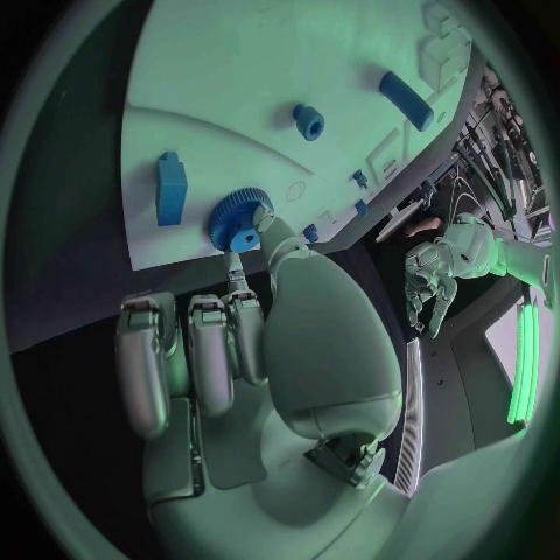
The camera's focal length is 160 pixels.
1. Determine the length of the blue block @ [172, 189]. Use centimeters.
3.0cm end to end.
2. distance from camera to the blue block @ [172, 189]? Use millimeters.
Its depth is about 54mm.
